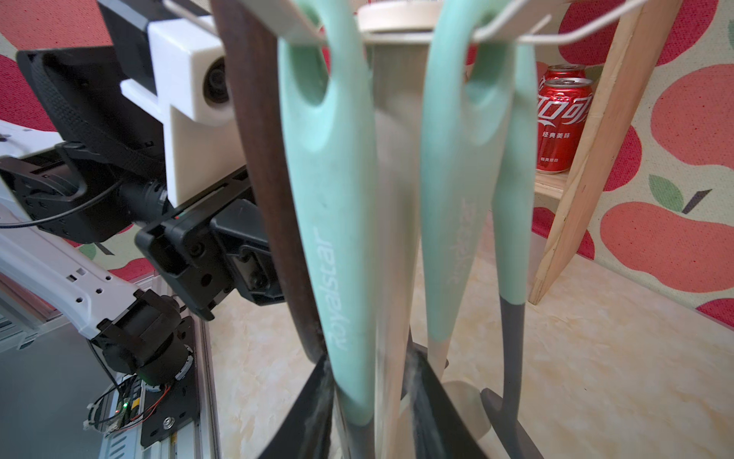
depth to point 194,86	3.6 inches.
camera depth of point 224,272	5.6 inches.
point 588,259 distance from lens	20.8 inches.
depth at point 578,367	14.8 inches.
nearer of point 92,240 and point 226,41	Point 226,41.
